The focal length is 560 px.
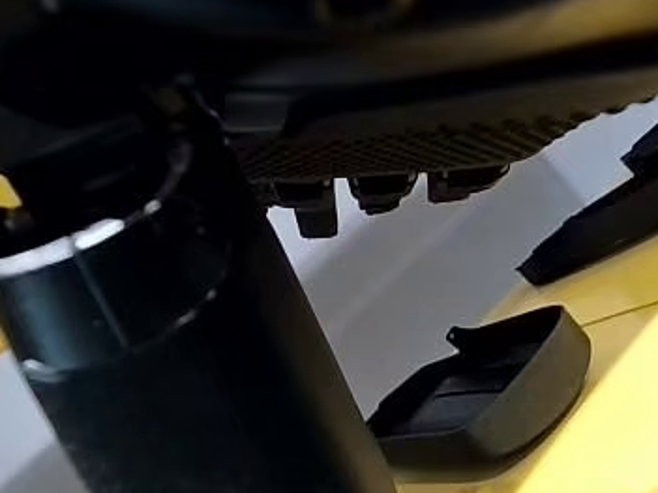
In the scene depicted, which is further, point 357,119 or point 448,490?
point 448,490

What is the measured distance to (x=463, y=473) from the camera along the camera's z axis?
1.157 feet

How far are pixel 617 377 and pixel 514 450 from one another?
3.15 inches

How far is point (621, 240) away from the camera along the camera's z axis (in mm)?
575

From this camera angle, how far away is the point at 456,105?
2.48 inches

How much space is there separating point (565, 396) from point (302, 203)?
0.955 feet

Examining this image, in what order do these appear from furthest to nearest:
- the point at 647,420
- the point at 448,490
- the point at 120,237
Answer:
1. the point at 448,490
2. the point at 647,420
3. the point at 120,237

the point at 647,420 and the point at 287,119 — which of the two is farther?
the point at 647,420

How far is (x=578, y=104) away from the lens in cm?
6.7

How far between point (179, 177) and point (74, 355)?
0.019 metres

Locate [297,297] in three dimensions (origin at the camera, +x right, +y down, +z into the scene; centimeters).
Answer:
(-0.4, 0.6, 6.2)

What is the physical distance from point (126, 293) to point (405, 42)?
0.034 m

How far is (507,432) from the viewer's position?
333 mm

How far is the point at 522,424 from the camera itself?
335mm

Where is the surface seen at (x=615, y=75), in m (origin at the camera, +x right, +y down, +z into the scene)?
(0.030, -0.017, 0.063)

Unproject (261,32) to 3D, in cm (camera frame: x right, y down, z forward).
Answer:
(-0.6, -1.8, 5.0)

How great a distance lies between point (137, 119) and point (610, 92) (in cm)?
5.0

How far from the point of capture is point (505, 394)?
335 mm

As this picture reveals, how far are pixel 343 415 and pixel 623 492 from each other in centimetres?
25.1

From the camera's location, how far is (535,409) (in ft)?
1.113

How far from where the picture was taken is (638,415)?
0.982ft

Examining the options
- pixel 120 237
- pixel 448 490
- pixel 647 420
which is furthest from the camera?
pixel 448 490

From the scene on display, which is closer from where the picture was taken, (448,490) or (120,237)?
(120,237)
